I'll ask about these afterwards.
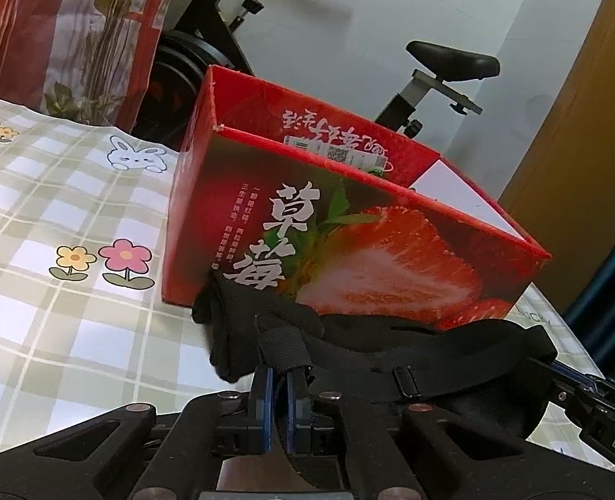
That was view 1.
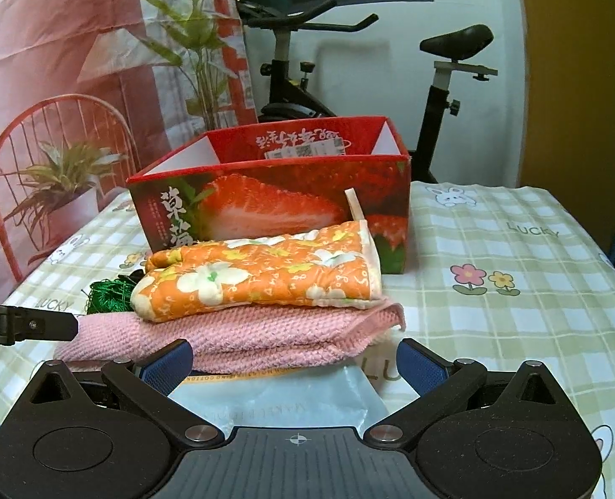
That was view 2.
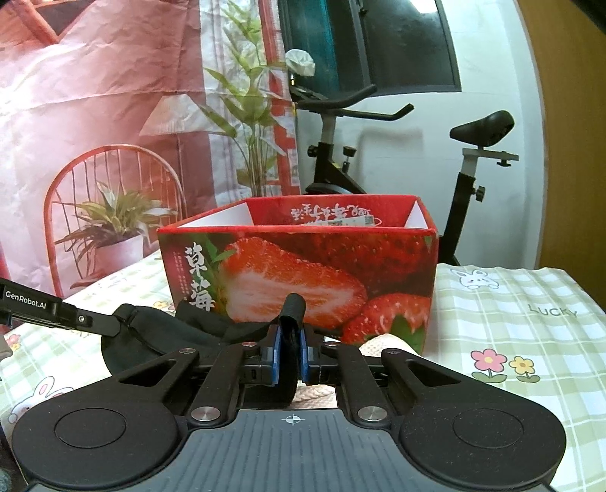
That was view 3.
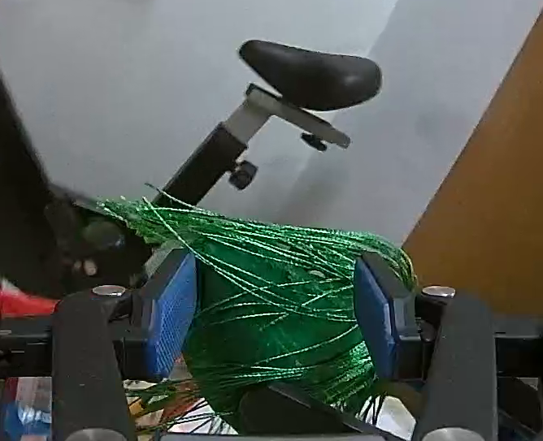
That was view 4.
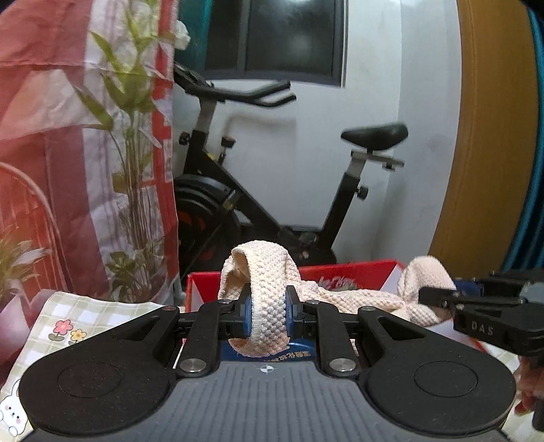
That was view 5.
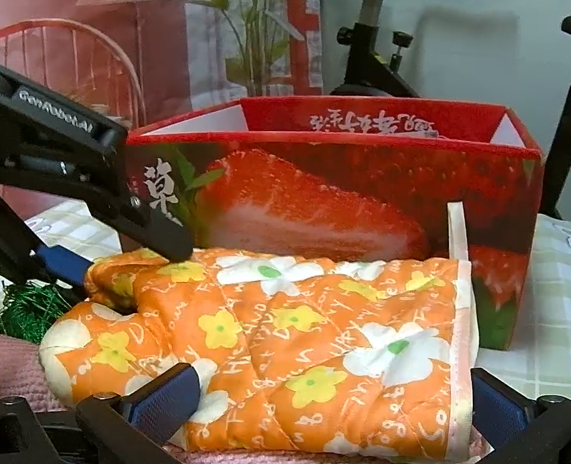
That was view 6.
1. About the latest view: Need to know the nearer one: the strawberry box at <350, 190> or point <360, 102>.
The strawberry box at <350, 190> is nearer.
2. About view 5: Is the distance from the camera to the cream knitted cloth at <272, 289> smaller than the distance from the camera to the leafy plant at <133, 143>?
Yep
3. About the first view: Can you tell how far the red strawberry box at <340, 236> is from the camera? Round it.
Maybe 11 inches.
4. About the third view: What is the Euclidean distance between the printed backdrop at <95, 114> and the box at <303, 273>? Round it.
Somewhere around 27 inches.
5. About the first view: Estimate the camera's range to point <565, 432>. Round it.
Looks like 13 inches.
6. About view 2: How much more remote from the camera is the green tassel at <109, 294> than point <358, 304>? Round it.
I'd say 2 inches.
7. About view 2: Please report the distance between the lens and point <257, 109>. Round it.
46 inches.
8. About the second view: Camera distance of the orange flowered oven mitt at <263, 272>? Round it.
Somewhere near 8 inches.
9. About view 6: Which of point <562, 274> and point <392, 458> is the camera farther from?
Point <562, 274> is further.
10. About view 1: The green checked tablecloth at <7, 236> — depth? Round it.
10 inches from the camera.
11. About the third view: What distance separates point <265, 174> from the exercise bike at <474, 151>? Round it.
Around 29 inches, point to point.
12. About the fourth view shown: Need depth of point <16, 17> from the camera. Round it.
The camera is 45 inches from point <16, 17>.
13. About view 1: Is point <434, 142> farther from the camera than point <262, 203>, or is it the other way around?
It's point <434, 142>.
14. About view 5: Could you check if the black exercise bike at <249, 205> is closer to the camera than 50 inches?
Yep
